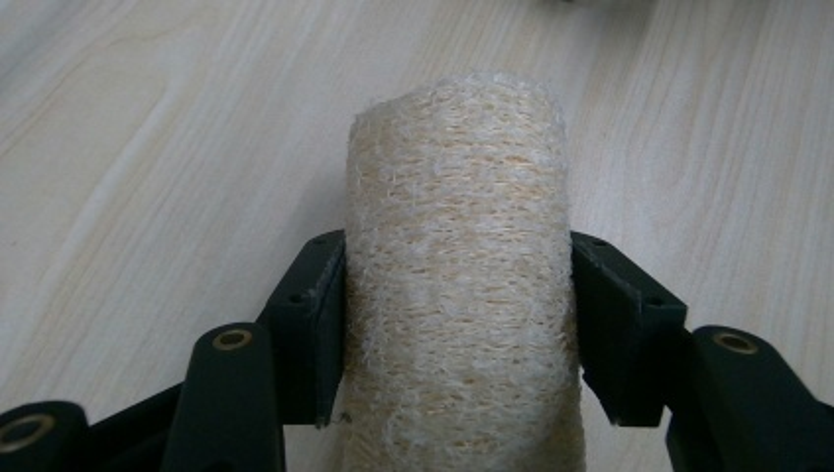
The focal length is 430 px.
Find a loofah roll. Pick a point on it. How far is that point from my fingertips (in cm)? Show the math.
Where the fingertips would meet: pixel (453, 264), depth ~ 11.4 cm
Loofah roll: pixel (461, 394), depth ~ 6.1 cm
Ahead = object depth - fingertip depth = 6.1 - 11.4 = -5.3 cm
Right of the fingertips ~ -0.3 cm
Down from the fingertips ~ 1.5 cm
Straight-line distance = sqrt(ahead**2 + right**2 + down**2) = sqrt((-5.3)**2 + (-0.3)**2 + 1.5**2) = 5.5 cm
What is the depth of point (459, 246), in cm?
6.4
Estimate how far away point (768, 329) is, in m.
0.129
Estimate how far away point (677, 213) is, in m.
0.136
